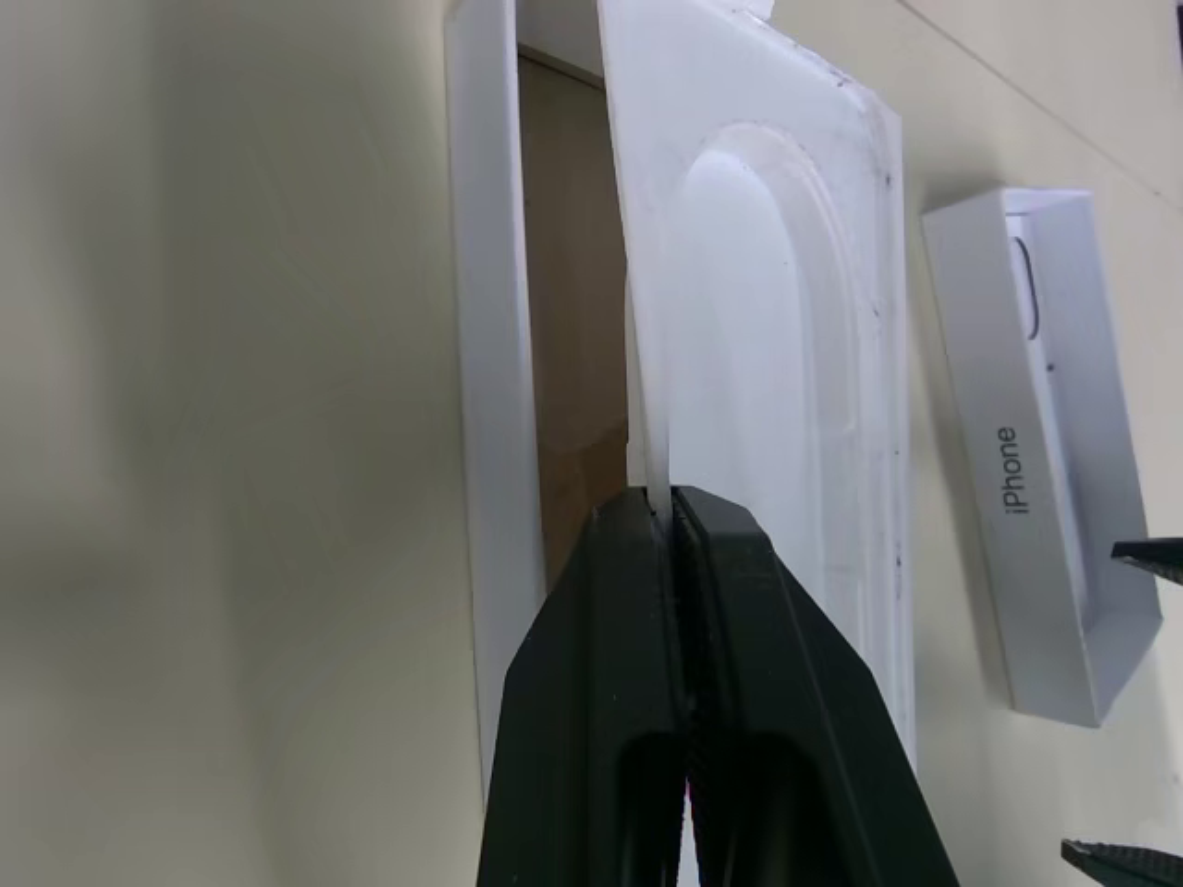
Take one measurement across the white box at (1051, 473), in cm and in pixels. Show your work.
True size: about 19.8 cm
Edge pixels: (1003, 189), (1094, 724)
Apparent size = sqrt((1094 - 1003)^2 + (724 - 189)^2) = 543 px
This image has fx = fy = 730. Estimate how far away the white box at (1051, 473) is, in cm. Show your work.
Distance from the camera = focal length * true size / apparent size = 730 * 19.8 / 543 = 26.6 cm
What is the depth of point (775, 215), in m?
0.146
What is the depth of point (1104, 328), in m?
0.321
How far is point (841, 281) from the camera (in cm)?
15.3
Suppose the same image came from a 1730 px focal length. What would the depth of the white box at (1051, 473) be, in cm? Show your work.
Distance from the camera = focal length * true size / apparent size = 1730 * 19.8 / 543 = 63.1 cm
